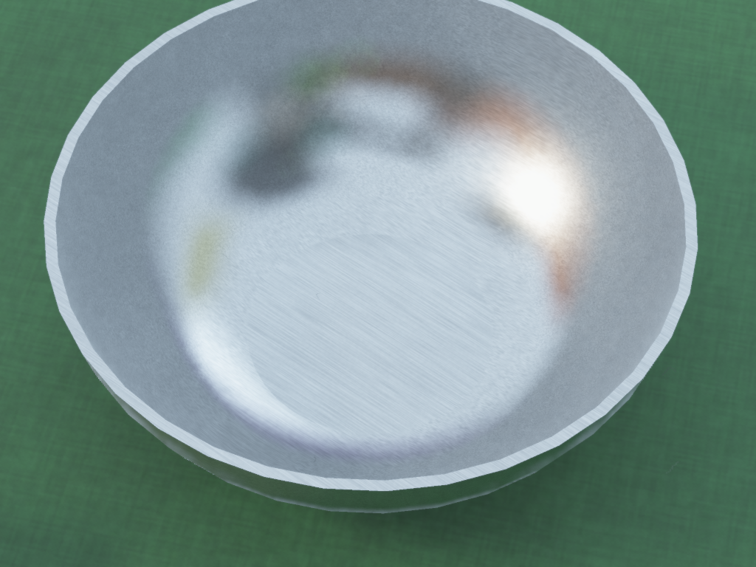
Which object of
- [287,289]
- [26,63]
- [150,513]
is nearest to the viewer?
[150,513]

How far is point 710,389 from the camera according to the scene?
0.646 metres

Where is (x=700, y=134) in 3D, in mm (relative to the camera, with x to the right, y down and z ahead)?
(97, -45, 701)

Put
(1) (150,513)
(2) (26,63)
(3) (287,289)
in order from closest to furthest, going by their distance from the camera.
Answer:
1. (1) (150,513)
2. (3) (287,289)
3. (2) (26,63)

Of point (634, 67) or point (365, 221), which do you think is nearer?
point (365, 221)

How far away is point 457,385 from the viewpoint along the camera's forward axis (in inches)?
25.23

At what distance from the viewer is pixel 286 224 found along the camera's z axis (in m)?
0.672

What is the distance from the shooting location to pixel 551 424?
2.016 feet

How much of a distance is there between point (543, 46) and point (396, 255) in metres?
0.073

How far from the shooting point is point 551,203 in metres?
0.661

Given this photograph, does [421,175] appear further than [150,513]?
Yes

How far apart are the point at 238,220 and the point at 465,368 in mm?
80

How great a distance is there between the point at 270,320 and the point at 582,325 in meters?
0.088

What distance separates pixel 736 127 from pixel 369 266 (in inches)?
4.90

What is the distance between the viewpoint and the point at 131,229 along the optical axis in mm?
644

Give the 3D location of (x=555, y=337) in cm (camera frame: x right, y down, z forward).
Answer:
(4.9, 1.5, 64.4)

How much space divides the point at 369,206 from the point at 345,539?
108 mm

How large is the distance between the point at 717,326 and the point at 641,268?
0.136ft

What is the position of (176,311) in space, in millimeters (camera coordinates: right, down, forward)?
(-56, 8, 646)

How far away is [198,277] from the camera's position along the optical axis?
65.6 cm

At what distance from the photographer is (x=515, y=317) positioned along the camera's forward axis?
653mm

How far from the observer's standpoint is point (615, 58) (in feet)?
2.359
